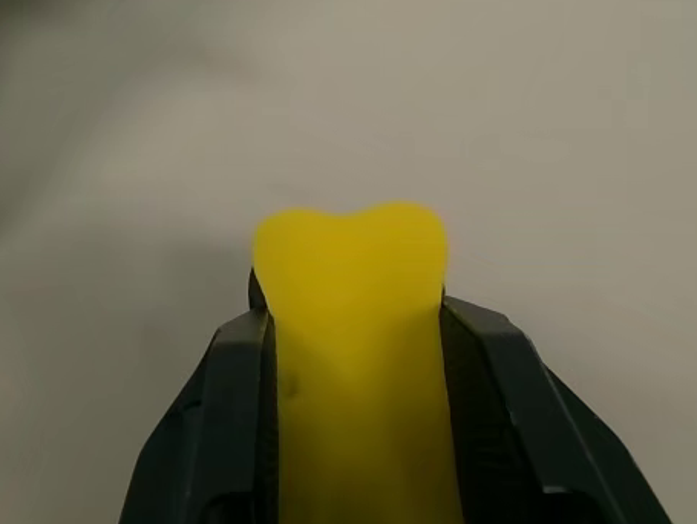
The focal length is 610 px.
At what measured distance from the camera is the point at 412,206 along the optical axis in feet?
0.332

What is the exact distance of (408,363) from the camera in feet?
0.295

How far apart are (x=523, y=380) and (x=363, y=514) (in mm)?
28

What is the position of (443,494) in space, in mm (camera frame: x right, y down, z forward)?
(13, 31, 82)

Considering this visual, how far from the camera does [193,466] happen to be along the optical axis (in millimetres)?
61

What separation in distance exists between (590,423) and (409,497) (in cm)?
2.7

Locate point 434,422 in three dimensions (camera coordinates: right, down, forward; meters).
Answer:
(0.012, 0.023, 0.086)

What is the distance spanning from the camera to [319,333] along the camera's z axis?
0.091 meters

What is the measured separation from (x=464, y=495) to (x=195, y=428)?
38 millimetres

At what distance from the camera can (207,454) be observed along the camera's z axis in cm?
6.2

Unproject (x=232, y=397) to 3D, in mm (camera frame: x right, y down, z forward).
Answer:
(-13, 16, 68)

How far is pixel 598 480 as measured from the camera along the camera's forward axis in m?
0.062

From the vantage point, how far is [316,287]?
0.308ft

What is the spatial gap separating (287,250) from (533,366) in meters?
0.042

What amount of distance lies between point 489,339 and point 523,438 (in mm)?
16

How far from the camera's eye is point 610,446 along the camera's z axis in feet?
0.215

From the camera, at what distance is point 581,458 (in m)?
0.064
